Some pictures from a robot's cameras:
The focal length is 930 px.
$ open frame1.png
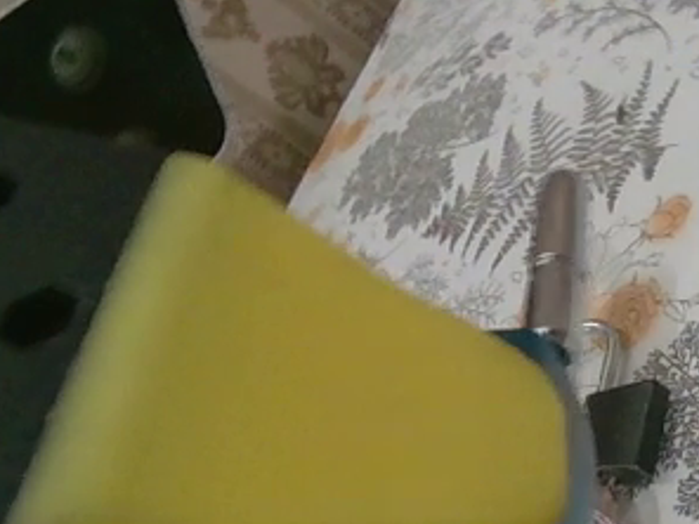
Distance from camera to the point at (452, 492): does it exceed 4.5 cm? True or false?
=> True.
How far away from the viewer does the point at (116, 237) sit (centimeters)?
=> ~7.2 cm.
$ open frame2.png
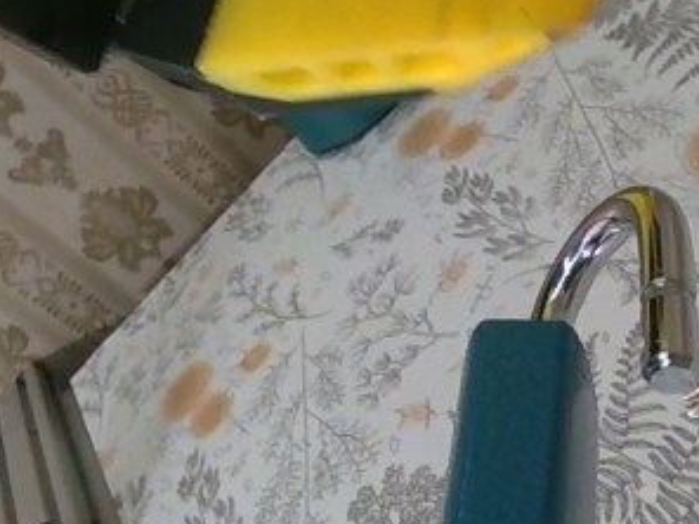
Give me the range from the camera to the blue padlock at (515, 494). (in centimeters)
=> ~7.6 cm.
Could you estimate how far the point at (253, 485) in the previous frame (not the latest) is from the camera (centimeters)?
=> ~6.1 cm.
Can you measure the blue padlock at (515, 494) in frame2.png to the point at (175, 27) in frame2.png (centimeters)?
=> ~10.4 cm.
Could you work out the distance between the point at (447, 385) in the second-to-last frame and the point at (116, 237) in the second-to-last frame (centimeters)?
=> ~2.7 cm.
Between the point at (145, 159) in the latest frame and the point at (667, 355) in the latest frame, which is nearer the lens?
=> The point at (667, 355) in the latest frame.
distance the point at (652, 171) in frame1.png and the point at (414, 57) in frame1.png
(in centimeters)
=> ~31.8 cm.
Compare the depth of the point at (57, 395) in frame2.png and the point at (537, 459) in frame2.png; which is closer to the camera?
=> The point at (537, 459) in frame2.png.
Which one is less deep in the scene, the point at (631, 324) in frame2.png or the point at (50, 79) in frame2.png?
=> The point at (631, 324) in frame2.png.
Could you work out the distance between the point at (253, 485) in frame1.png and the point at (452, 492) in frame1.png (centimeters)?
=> ~1.4 cm.
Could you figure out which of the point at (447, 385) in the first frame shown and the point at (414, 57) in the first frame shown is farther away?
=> The point at (414, 57) in the first frame shown.
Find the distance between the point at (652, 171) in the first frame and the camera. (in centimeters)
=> ~33.7 cm.
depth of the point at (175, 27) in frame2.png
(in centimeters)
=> ~15.3 cm.
